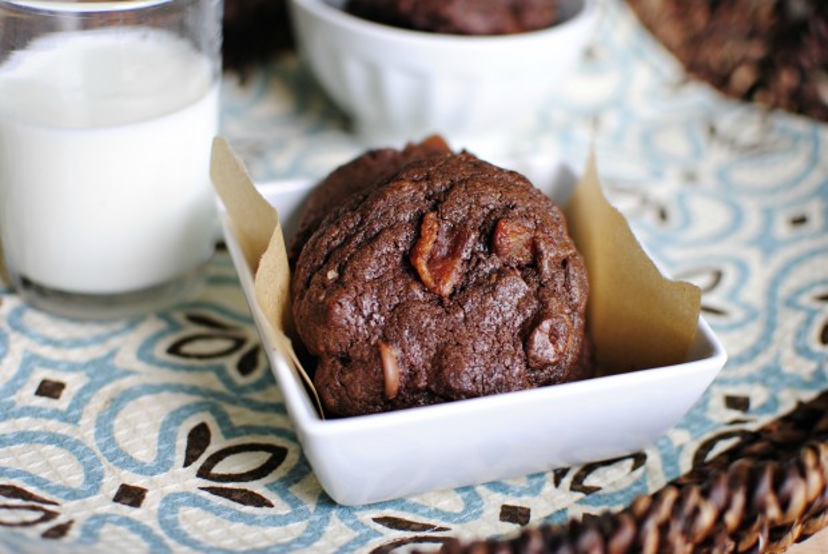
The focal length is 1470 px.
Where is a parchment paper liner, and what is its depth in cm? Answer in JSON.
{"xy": [596, 226], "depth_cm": 40.0}
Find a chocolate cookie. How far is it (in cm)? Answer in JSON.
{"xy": [441, 290], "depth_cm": 35.2}
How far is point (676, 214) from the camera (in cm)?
49.4
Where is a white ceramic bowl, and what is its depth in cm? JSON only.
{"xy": [486, 418], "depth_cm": 34.0}
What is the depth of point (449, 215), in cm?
36.0
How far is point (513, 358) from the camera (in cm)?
35.0
